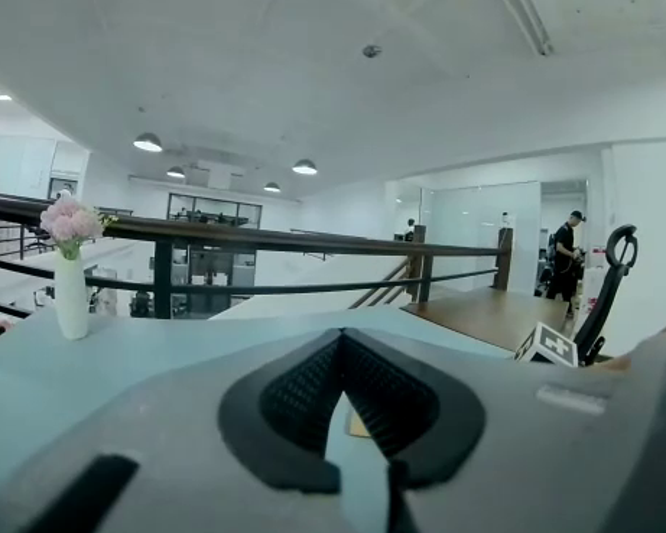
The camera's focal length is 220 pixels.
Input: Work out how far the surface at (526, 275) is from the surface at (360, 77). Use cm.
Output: 475.7 cm
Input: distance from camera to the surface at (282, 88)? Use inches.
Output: 121.6 in
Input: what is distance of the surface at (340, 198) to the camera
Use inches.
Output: 212.5 in
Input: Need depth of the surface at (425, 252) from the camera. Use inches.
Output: 51.8 in
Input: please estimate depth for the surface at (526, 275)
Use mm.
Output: 3443 mm
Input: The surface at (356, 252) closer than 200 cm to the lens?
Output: Yes
